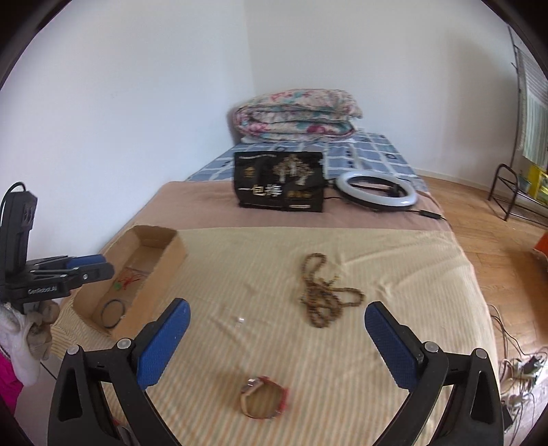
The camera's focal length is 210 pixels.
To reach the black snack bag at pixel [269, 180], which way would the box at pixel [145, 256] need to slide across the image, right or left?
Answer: right
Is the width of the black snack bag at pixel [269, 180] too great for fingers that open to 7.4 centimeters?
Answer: Yes
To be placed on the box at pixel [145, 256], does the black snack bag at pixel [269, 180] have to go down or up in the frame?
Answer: down
